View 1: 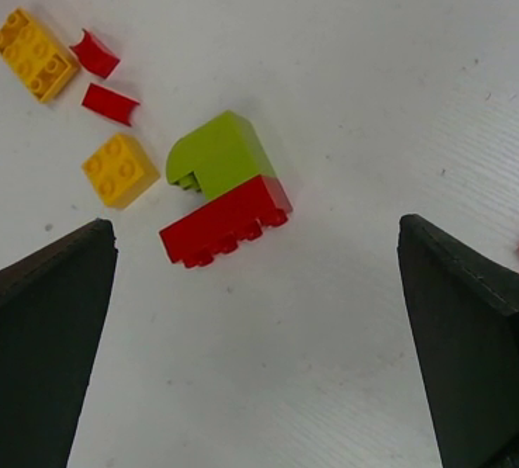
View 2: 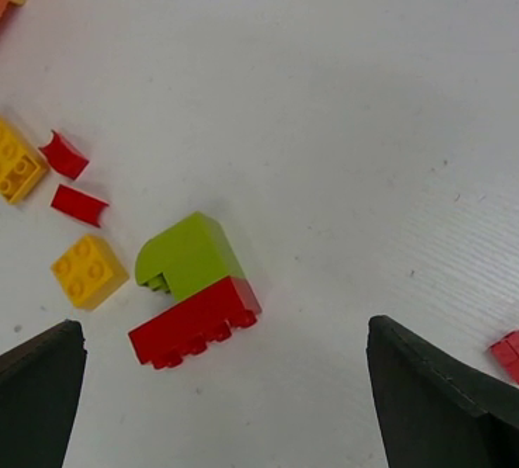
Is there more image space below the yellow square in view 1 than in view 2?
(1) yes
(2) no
(1) yes
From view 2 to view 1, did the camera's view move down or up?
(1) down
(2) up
(1) down
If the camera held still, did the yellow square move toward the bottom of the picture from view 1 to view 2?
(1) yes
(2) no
(1) yes
